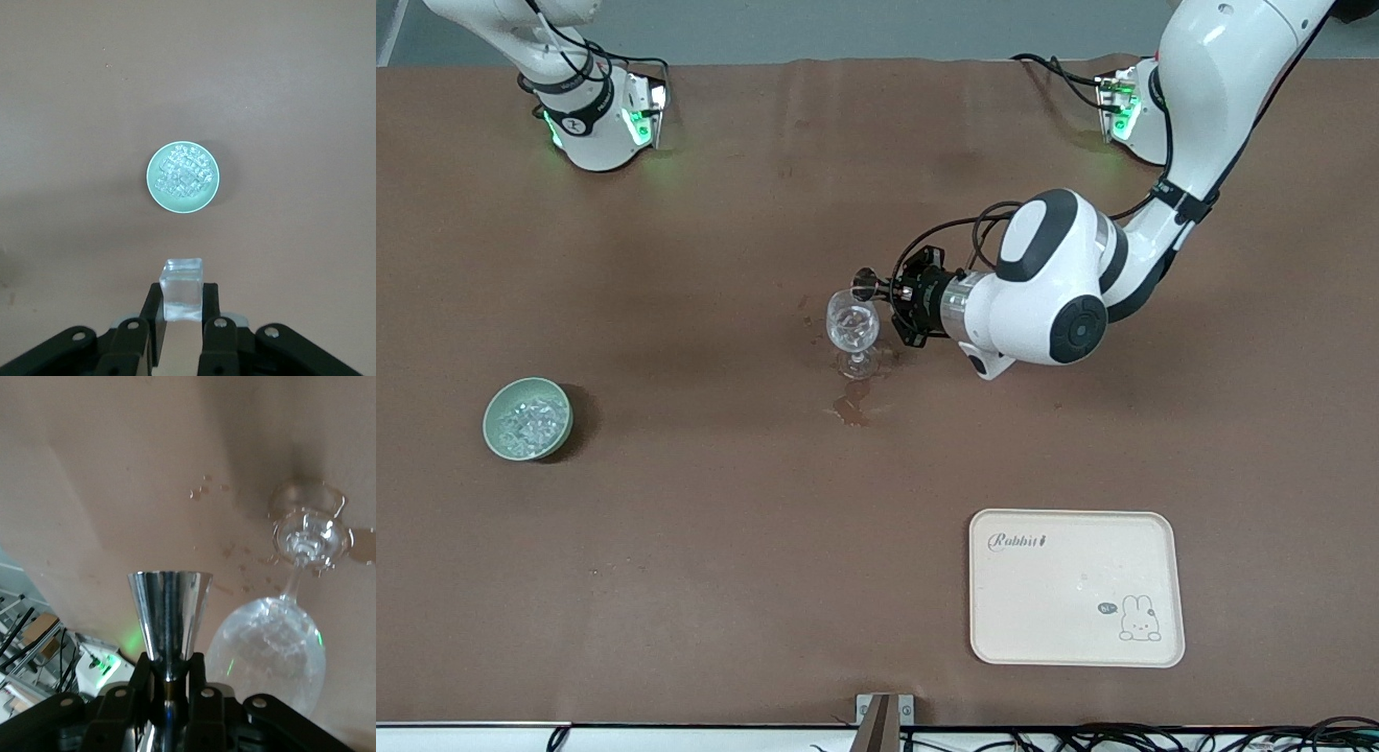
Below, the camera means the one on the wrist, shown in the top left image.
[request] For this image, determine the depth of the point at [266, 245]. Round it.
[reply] roughly 0.63 metres
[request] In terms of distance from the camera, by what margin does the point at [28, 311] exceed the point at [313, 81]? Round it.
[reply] roughly 0.12 metres
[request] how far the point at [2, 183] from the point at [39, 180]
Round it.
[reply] roughly 0.08 metres
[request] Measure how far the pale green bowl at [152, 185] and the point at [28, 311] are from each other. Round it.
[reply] roughly 0.41 metres
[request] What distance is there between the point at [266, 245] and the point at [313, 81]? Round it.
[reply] roughly 0.34 metres
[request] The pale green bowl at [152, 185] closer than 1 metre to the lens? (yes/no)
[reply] yes
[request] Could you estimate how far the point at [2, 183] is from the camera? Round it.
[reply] roughly 0.63 metres
